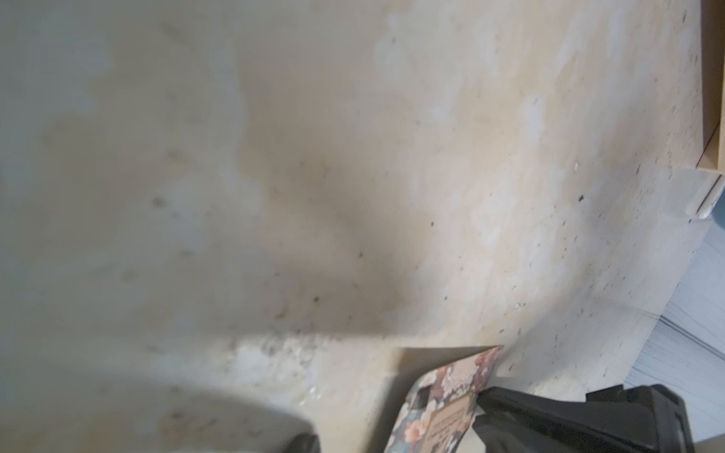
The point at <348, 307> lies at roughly 84 mm from the camera.
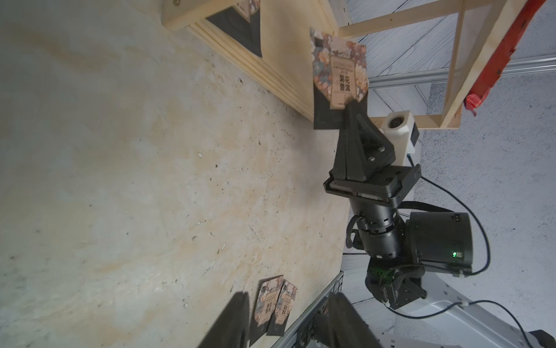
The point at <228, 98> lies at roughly 220 mm from the camera.
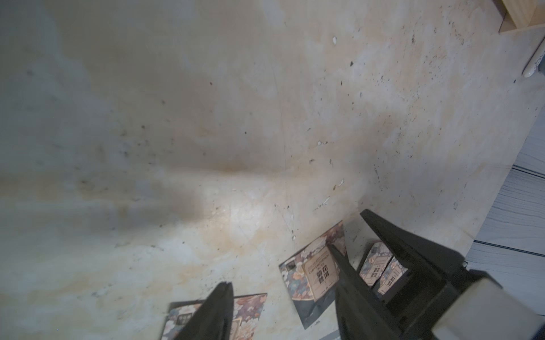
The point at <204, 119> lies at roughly 102 mm from the camera.
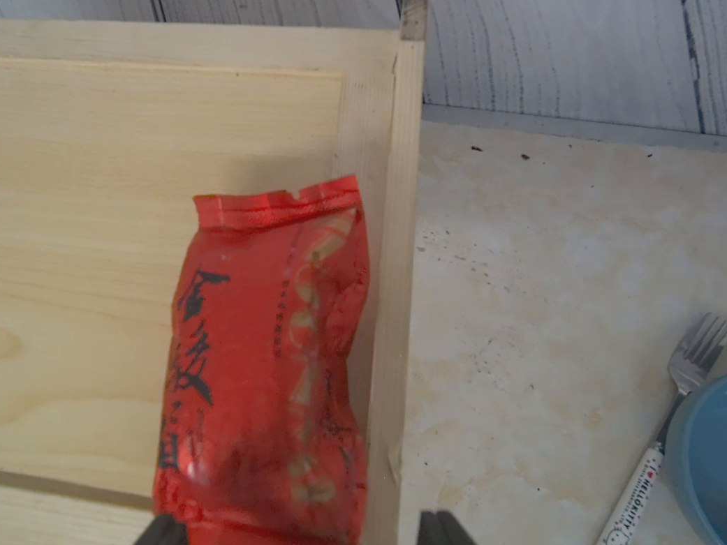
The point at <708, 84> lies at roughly 386 mm from the camera.
